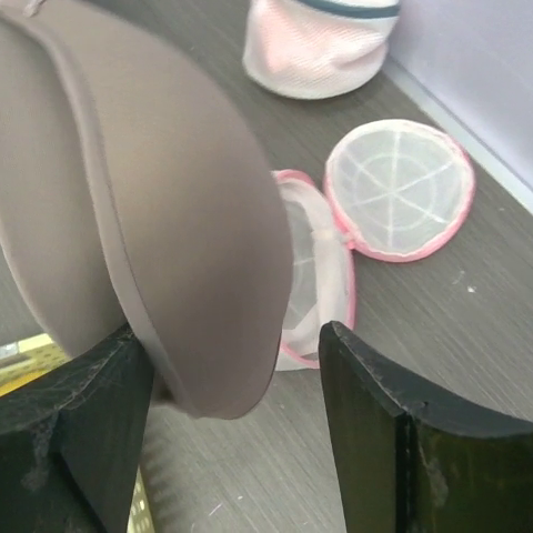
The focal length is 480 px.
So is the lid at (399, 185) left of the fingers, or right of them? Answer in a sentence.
From the hand's current position, the lid at (399, 185) is to the right.
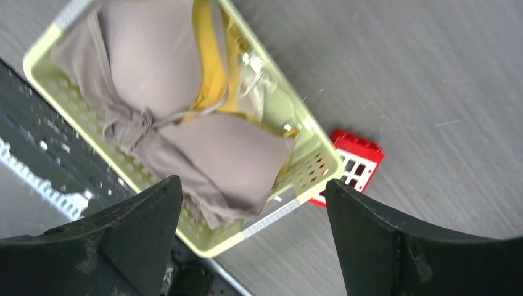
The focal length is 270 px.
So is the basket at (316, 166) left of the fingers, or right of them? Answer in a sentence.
From the hand's current position, the basket at (316, 166) is to the right.
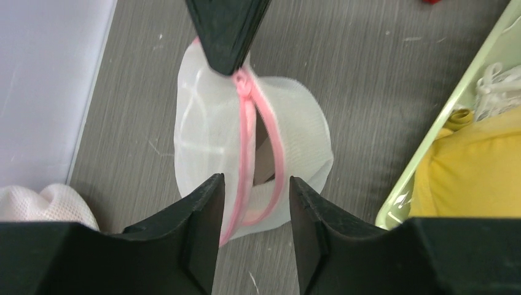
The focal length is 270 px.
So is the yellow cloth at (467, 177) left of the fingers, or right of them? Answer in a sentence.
From the hand's current position, the yellow cloth at (467, 177) is to the right.
